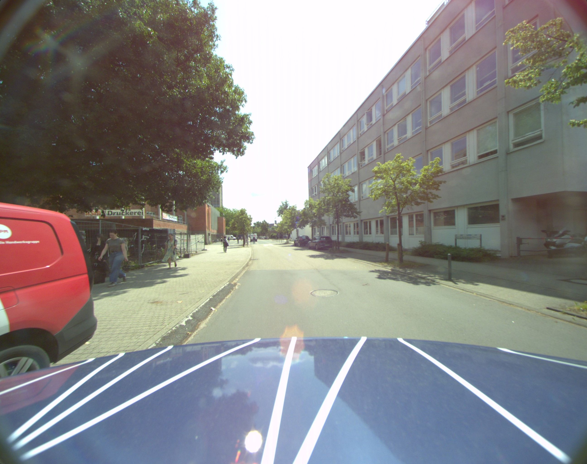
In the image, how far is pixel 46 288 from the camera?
76.5 inches

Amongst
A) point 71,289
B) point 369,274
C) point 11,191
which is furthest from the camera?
point 11,191

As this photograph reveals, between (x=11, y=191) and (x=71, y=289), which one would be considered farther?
(x=11, y=191)

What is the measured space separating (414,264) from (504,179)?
20.8 feet

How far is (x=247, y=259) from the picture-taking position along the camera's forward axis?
554 inches

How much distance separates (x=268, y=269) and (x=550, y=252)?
42.3 ft

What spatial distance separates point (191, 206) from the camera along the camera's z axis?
18.2 metres

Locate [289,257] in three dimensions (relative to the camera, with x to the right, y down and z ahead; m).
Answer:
(-0.40, 1.75, 15.87)

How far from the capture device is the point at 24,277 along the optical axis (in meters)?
1.81

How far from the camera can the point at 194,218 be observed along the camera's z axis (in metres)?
43.6

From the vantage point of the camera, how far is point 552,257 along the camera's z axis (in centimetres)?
1019

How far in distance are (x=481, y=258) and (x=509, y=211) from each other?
116 inches

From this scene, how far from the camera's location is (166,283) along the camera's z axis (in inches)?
275

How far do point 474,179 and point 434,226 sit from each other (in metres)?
3.87

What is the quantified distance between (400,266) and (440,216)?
777 cm

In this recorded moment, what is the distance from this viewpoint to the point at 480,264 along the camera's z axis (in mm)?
9332

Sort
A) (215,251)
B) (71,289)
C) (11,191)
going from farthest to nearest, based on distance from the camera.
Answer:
(215,251)
(11,191)
(71,289)

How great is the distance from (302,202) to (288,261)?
49.5ft

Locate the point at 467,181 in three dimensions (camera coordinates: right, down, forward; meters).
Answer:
(10.11, -3.09, 12.03)

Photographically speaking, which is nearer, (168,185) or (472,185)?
(472,185)

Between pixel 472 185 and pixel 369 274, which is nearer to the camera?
pixel 369 274

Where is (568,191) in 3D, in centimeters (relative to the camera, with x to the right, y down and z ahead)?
(1123, -176, 845)

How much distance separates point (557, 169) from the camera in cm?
851
